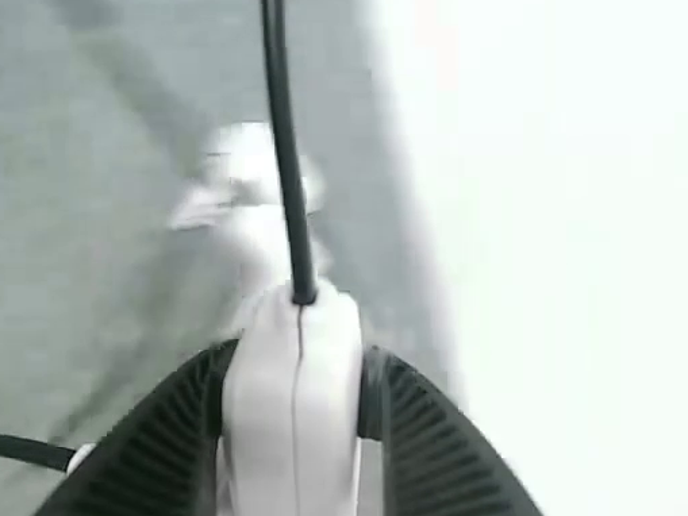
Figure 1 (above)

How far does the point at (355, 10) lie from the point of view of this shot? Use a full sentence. The camera's distance to the point at (355, 10) comes out to 15.2 in.
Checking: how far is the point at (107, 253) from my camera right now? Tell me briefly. The point at (107, 253) sits 11.1 in from the camera.
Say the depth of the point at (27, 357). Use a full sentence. Along the camera's viewing axis, the point at (27, 357) is 10.2 in out.
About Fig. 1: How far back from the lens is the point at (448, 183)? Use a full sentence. The point at (448, 183) lies at roughly 17.3 in from the camera.
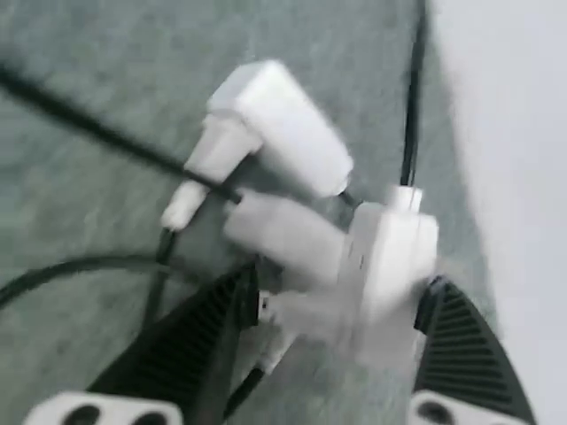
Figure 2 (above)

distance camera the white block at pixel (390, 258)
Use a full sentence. The range from the camera to the white block at pixel (390, 258) is 5.3 in.
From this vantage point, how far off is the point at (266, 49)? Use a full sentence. Relative to the camera, the point at (266, 49) sits at a depth of 6.3 in.
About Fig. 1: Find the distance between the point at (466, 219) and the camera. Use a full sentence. In camera coordinates, the point at (466, 219) has a depth of 17.3 in.
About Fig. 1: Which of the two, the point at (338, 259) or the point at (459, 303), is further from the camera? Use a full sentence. Of the two, the point at (338, 259) and the point at (459, 303), the farther is the point at (459, 303).
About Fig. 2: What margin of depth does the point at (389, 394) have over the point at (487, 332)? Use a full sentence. The point at (389, 394) sits deeper in the scene than the point at (487, 332), by 5.6 in.
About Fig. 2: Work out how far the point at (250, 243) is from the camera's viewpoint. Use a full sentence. The photo places the point at (250, 243) at a depth of 5.3 in.
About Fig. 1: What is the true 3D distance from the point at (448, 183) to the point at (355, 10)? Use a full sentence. The vector from the point at (448, 183) to the point at (355, 10) has a length of 5.3 in.
